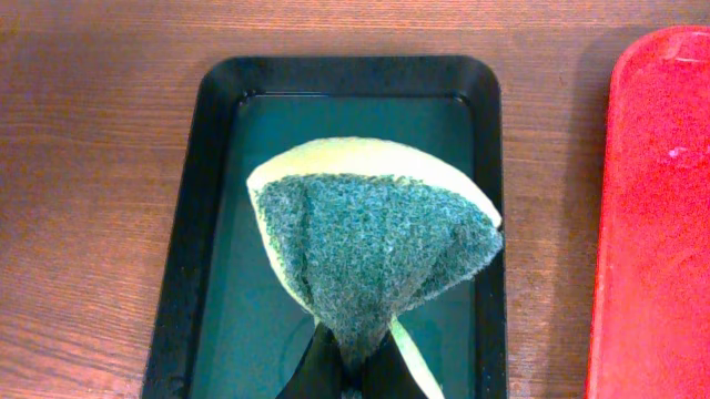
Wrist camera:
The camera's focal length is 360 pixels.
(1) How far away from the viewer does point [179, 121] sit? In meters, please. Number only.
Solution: 0.283
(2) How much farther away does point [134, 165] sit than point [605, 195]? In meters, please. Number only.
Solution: 0.055
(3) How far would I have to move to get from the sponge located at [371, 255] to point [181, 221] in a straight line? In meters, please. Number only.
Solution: 0.174
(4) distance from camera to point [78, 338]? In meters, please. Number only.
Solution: 0.244
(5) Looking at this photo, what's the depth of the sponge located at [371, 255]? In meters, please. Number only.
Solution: 0.078
